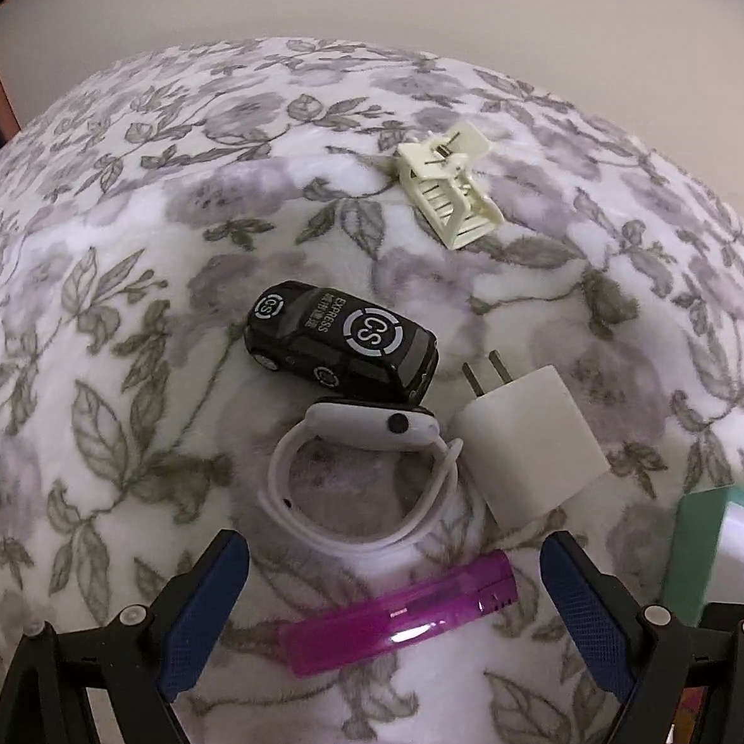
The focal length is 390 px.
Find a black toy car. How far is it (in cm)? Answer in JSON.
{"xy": [331, 337], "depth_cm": 12.1}
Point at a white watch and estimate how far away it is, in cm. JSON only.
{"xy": [335, 420], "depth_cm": 11.0}
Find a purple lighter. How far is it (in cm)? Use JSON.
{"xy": [342, 637], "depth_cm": 11.2}
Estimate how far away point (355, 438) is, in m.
0.119
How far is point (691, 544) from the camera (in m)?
0.119
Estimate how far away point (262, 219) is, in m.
0.166
